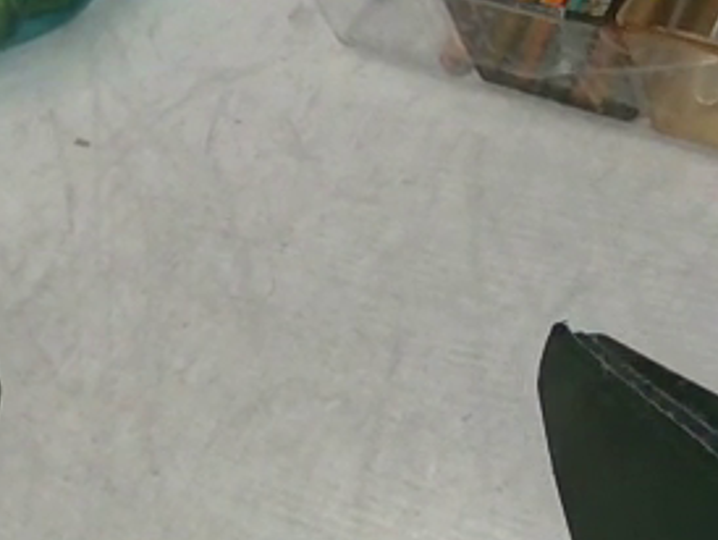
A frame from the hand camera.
[request] How far off is the surface at (182, 465) from whoever took this picture?
[reply] About 40.6 cm from the camera.
[request] Is the surface at (182, 515) at a shallower depth than the surface at (352, 119)?
[reply] yes
[request] Can you estimate how far the surface at (436, 182) is from the surface at (66, 370)?
[reply] About 18.1 cm apart.
